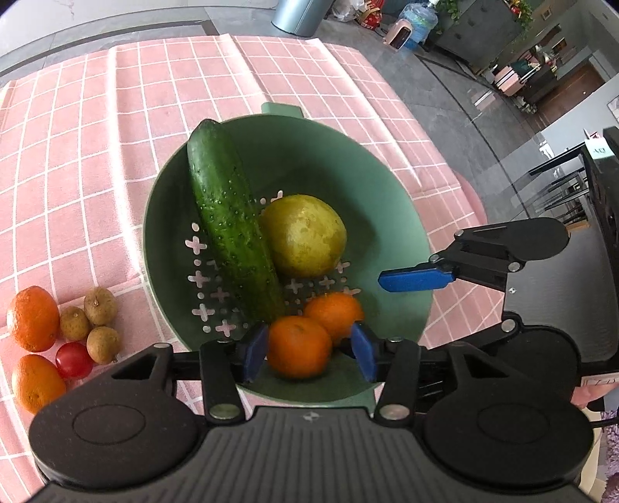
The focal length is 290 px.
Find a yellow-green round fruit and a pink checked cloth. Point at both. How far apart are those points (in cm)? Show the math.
Yellow-green round fruit: pixel (305, 236), depth ≈ 18.2 cm
Pink checked cloth: pixel (96, 135), depth ≈ 19.7 cm
Offset in the image plane ≈ 22.3 cm
Depth offset = 19.7 - 18.2 = 1.5 cm
Straight-line distance = √(offset in the image plane² + depth offset²) = √(22.3² + 1.5²) = 22.4 cm
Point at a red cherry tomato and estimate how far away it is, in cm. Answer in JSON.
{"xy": [74, 360], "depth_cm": 12.9}
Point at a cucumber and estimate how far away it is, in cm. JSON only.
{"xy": [229, 229], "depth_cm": 15.1}
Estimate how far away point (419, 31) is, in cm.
155.0
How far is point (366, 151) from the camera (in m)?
0.211
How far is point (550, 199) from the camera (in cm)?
208.3
